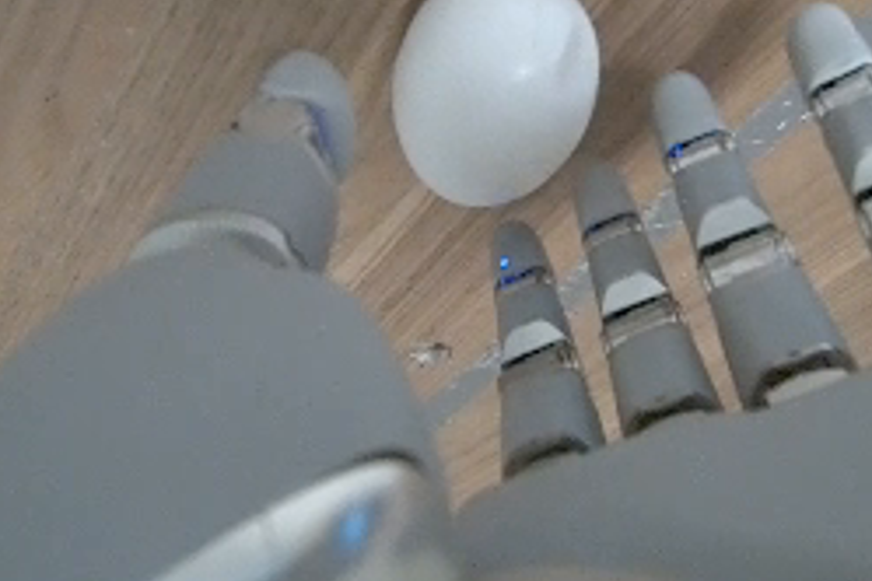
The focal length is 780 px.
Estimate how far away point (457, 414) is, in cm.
32.5
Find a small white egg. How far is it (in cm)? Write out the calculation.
Pixel: (495, 82)
Edge pixels: (393, 84), (597, 84)
Apparent size = 597 - 393 = 204 px
Real size ≈ 4.3 cm
Distance = focal length · real size / apparent size = 780 · 4.3 / 204 = 16.4 cm
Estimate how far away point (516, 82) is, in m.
0.155
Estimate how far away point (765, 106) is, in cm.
22.8
